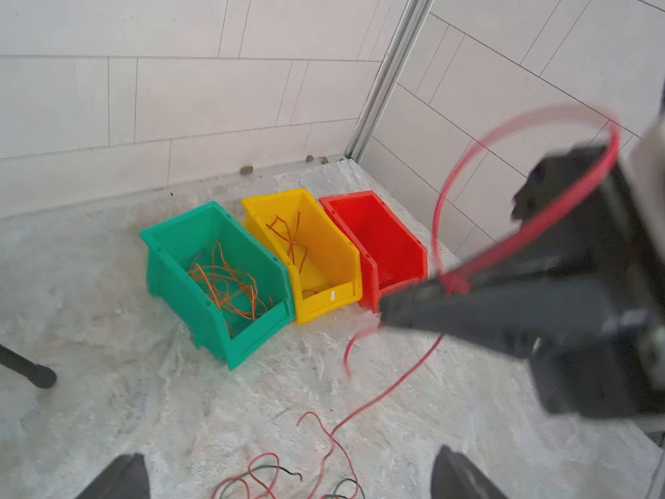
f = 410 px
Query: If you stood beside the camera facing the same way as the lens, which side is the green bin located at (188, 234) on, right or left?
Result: Left.
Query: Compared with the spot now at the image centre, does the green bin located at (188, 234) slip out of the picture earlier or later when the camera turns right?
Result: Earlier.
